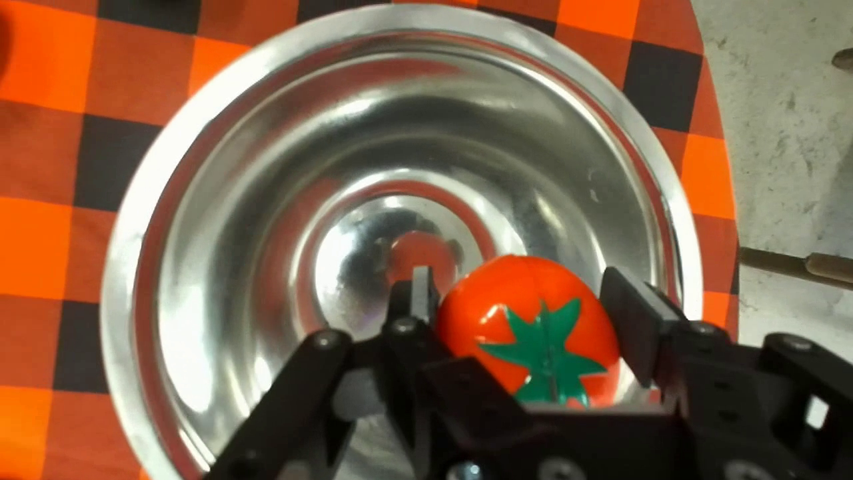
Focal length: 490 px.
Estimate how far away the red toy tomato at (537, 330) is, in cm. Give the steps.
True size ≈ 5.4 cm
Endpoints: (463, 278), (614, 385)
Size in the image = √((614 − 463)² + (385 − 278)²) = 185 px
Depth = focal length × true size / size in the image = 490 × 5.4 / 185 = 14.3 cm
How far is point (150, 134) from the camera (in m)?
0.209
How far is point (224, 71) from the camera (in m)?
0.150
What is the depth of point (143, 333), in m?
0.153
